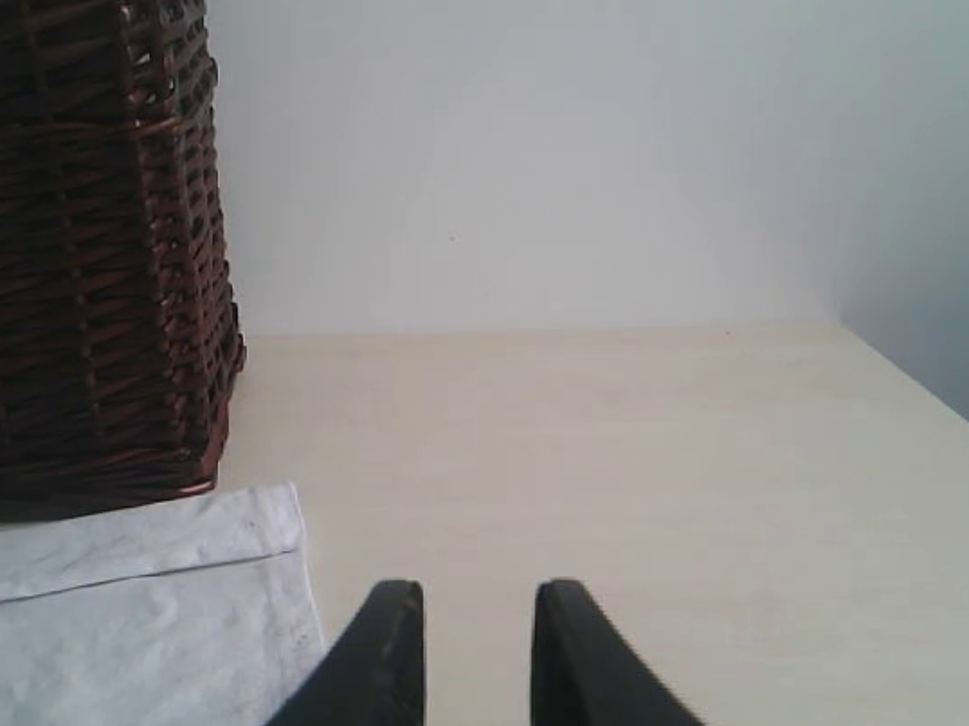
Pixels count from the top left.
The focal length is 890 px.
Query: How much lateral travel brings the tool tip in line with the basket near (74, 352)?
Result: Best guess: 18.9 centimetres to the left.
Query: How far away from the viewer does the basket sit?
Result: Approximately 43.2 centimetres.
